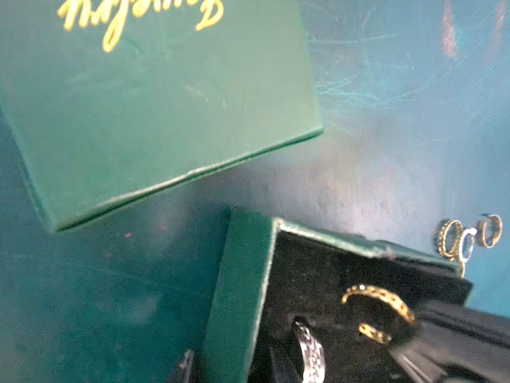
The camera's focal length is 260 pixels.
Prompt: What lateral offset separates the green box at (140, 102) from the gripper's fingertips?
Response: 0.9 in left

